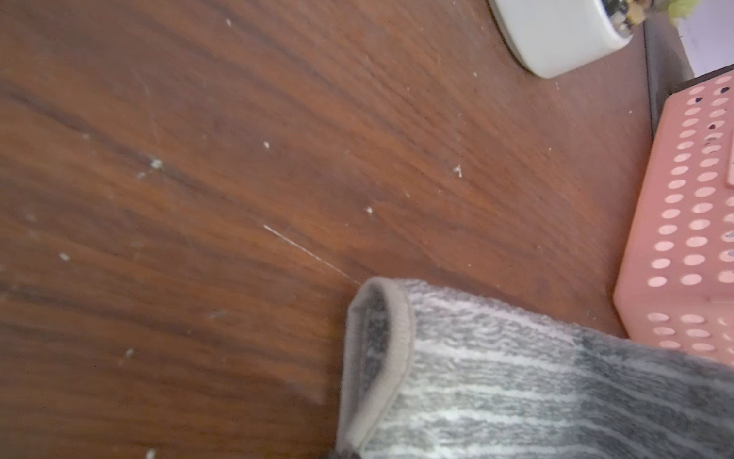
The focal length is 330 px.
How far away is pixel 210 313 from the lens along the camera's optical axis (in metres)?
0.08

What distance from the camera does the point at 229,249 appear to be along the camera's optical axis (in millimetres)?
89

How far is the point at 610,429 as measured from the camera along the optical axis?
0.15 metres

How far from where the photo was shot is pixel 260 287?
9.2 cm

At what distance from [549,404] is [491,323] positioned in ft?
0.15

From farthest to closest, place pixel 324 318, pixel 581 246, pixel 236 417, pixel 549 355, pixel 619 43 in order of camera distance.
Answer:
pixel 581 246
pixel 619 43
pixel 549 355
pixel 324 318
pixel 236 417

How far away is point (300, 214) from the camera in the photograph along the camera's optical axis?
10.4cm

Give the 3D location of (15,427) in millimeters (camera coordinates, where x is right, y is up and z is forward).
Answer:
(-70, -36, 54)

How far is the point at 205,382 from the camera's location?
0.257ft

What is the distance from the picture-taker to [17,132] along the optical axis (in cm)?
6.6

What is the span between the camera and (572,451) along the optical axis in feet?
0.47

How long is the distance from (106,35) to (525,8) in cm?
17.3

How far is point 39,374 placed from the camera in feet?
0.19

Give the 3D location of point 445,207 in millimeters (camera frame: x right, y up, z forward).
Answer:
(33, 7, 147)

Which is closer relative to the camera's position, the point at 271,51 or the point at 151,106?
the point at 151,106

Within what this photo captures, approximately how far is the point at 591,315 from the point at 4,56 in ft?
0.92

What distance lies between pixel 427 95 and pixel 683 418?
157mm

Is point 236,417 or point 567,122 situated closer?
point 236,417

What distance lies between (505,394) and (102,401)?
13.0 centimetres

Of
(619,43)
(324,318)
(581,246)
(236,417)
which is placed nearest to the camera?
(236,417)

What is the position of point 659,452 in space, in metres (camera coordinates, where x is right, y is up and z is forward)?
(0.119, -0.086, 0.135)

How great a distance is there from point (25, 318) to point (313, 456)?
80mm

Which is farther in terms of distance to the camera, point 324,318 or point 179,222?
point 324,318
